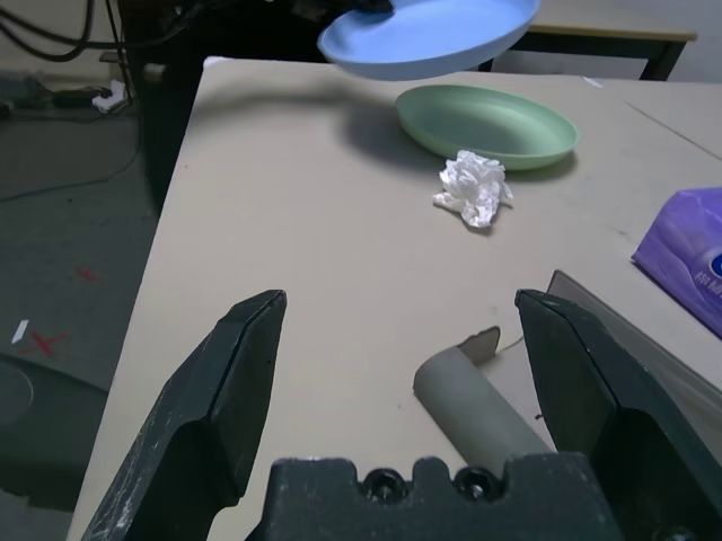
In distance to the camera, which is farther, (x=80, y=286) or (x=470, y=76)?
(x=80, y=286)

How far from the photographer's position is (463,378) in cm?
19.9

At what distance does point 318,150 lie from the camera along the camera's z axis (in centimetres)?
41.1

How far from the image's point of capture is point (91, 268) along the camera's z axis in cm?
135.1

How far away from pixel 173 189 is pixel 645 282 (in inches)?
13.64

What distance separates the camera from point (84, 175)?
69.12 inches

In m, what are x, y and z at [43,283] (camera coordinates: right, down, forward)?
(-0.905, 0.042, 1.281)

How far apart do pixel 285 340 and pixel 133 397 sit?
7.5 centimetres

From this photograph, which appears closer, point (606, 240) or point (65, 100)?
point (606, 240)

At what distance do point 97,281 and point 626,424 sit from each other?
1476mm

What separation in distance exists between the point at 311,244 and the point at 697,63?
6.222 ft

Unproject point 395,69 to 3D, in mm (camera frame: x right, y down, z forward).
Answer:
(31, -153, 338)

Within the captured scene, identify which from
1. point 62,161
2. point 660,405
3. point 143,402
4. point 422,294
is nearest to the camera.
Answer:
point 660,405

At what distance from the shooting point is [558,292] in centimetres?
22.5

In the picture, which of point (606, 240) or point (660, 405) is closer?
point (660, 405)

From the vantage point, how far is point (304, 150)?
408 mm

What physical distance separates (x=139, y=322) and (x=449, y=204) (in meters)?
0.237

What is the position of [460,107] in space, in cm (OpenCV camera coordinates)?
(12.3, -18.8, 51.5)

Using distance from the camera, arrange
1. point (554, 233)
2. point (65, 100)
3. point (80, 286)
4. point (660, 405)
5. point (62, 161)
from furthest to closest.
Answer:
1. point (65, 100)
2. point (62, 161)
3. point (80, 286)
4. point (554, 233)
5. point (660, 405)

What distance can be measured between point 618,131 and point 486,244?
1.126 feet

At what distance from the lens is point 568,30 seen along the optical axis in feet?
3.485

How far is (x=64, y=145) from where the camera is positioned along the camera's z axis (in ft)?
6.308

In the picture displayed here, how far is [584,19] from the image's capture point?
114.8 cm
